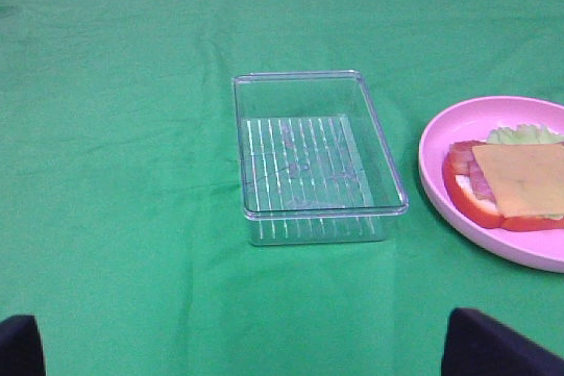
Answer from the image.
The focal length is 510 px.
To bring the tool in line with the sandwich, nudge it right.
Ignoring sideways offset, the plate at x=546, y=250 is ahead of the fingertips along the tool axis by 11.5 inches.
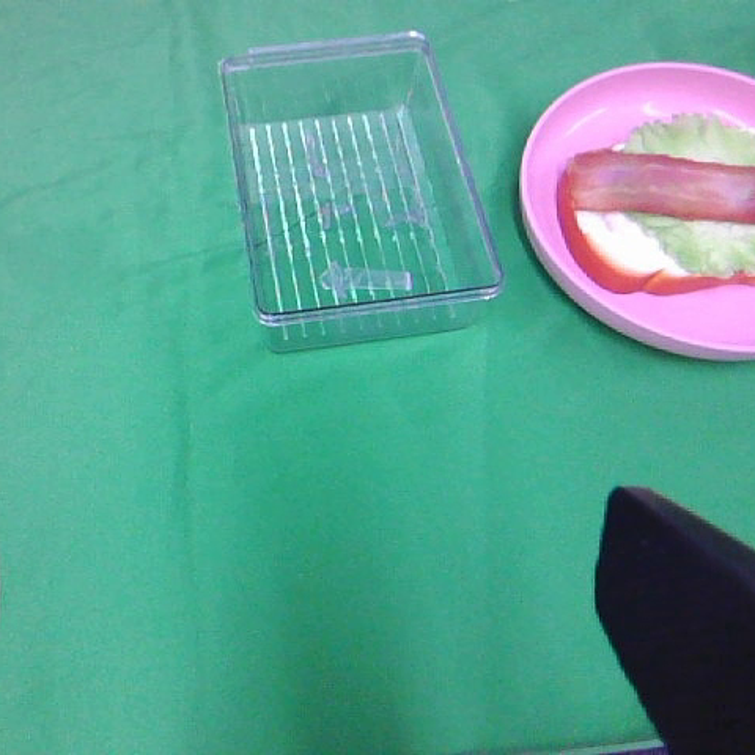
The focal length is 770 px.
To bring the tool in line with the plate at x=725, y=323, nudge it right.
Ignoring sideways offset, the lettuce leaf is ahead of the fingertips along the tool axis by 13.0 inches.
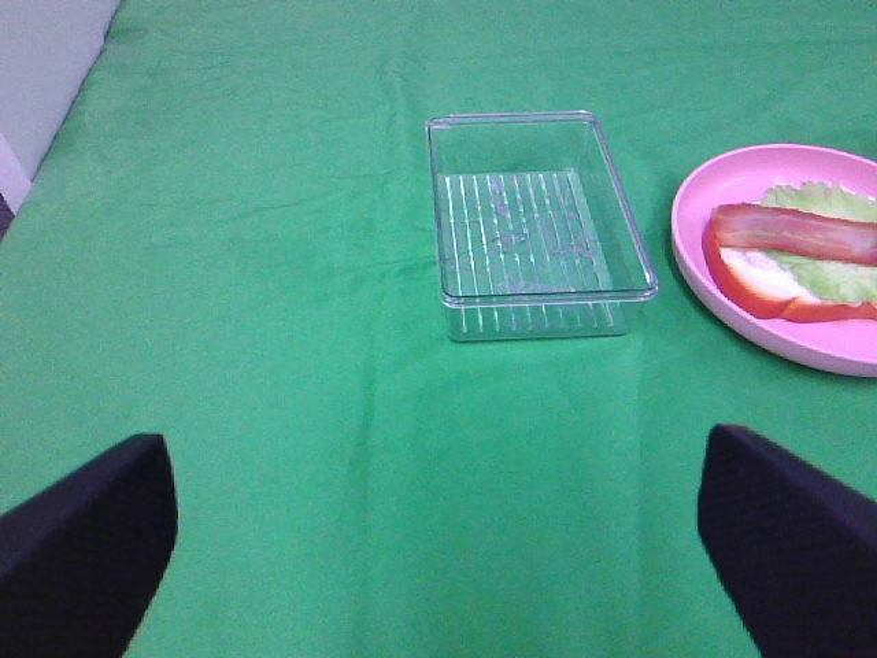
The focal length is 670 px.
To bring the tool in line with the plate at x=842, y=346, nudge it right.
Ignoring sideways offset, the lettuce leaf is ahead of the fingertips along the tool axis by 12.4 inches.
